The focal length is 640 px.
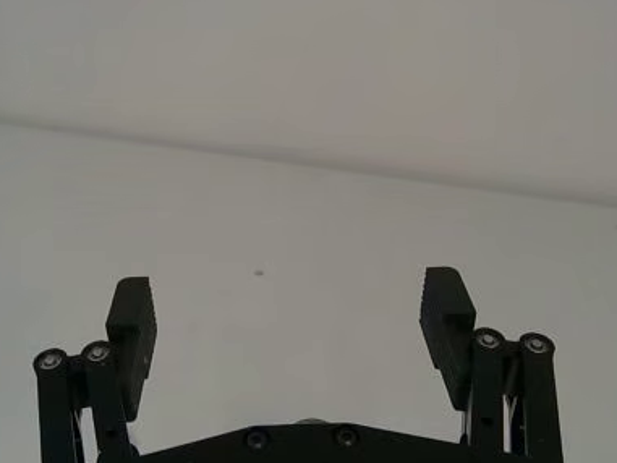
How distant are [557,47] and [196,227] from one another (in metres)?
0.296

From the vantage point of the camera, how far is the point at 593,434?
323 millimetres

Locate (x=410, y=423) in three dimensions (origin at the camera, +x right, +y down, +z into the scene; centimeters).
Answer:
(4.9, 9.3, 31.6)

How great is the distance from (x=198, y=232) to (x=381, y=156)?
191 millimetres

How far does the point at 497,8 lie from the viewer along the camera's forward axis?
46.9cm

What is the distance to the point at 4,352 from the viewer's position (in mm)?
335

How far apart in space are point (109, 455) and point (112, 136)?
0.504 metres

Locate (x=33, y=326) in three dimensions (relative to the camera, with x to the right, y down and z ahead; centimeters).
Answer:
(-15.7, 5.4, 35.3)

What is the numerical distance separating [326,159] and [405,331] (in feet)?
0.747

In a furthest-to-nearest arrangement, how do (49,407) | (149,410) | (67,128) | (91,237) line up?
(67,128) > (91,237) > (149,410) > (49,407)

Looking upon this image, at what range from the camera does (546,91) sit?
0.497 metres

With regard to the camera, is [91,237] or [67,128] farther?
[67,128]

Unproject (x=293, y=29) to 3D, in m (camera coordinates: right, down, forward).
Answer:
(-0.012, -0.161, 0.503)

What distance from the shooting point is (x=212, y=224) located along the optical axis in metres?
0.446

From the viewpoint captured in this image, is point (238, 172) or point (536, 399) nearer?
point (536, 399)

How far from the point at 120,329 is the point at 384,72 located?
398 millimetres

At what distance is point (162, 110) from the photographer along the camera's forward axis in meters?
0.567

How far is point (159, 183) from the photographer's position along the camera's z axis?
0.501 meters

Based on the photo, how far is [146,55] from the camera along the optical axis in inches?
21.28

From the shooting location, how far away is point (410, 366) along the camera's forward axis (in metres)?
0.349

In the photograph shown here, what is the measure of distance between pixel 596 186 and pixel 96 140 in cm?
43.2

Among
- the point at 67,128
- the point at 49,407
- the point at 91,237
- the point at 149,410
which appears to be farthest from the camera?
the point at 67,128

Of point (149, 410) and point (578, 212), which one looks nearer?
point (149, 410)
